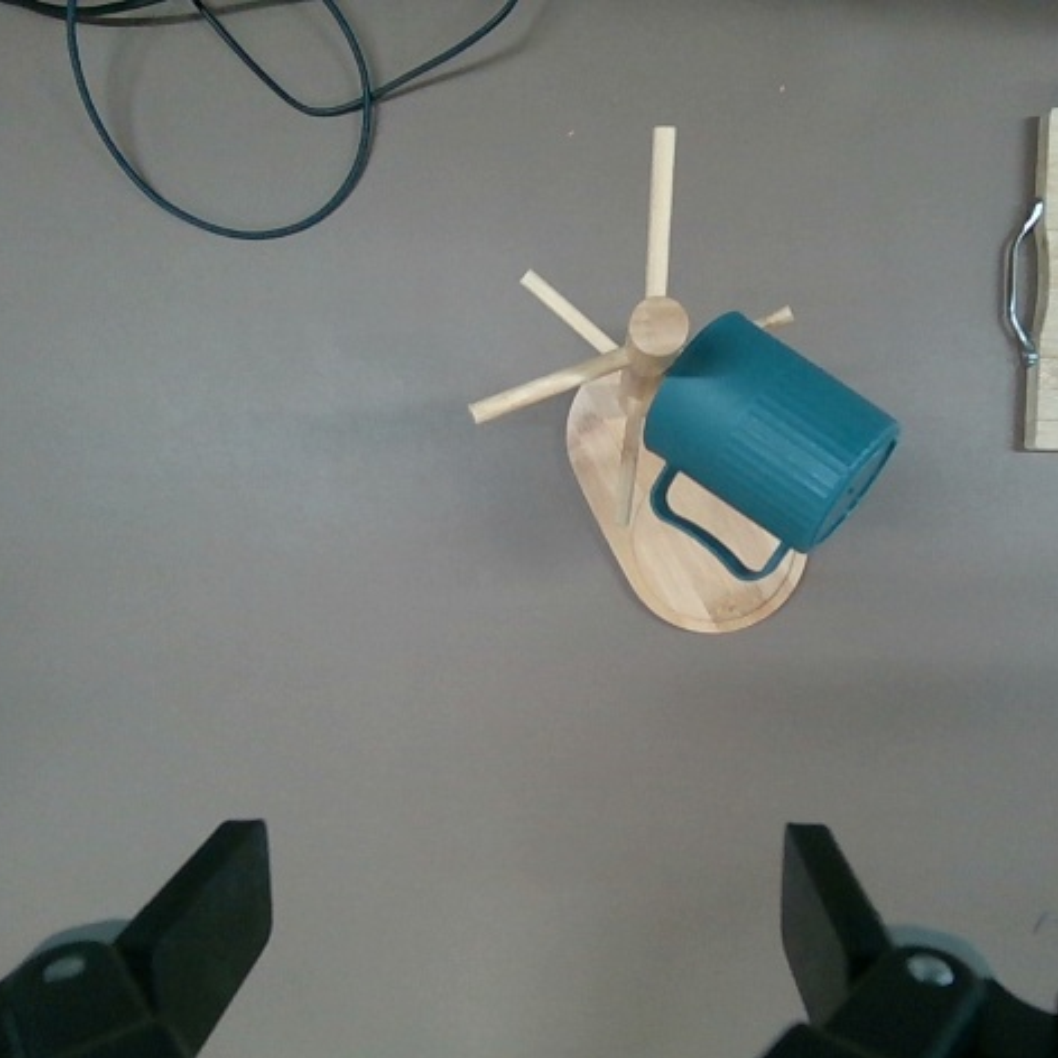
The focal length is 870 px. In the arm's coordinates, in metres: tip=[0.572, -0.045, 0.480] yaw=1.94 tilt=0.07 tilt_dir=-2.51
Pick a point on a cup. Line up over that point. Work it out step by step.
Cup: pixel (749, 420)
Going straight down, the gripper lands at: (580, 616)
Error right in the image ≈ 0.085 m
Error up in the image ≈ 0.113 m
Image right, in the arm's axes = (cos(yaw), sin(yaw)) = (cos(1.94), sin(1.94)) = (-0.361, 0.933)
Image up, in the arm's axes = (-sin(yaw), cos(yaw)) = (-0.933, -0.361)
Move = error right * image right + error up * image up = 0.085 * (-0.361, 0.933) + 0.113 * (-0.933, -0.361) = (-0.136, 0.039) m
Target = tip + move = (0.572, -0.045) + (-0.136, 0.039) = (0.436, -0.006) m
Length of the move = sqrt((-0.136)^2 + 0.039^2) = 0.141 m
Lined up already (within 0.02 m)? 0.141 >= 0.02, so no
